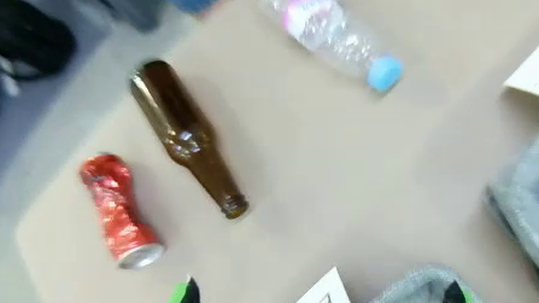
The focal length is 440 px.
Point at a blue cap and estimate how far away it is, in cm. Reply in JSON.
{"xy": [386, 70], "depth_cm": 37.5}
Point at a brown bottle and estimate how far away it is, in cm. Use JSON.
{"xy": [185, 133], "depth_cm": 41.3}
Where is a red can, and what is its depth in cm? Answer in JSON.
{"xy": [134, 244], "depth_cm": 42.5}
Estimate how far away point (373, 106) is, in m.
0.412
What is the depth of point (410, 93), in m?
0.402
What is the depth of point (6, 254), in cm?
176.7
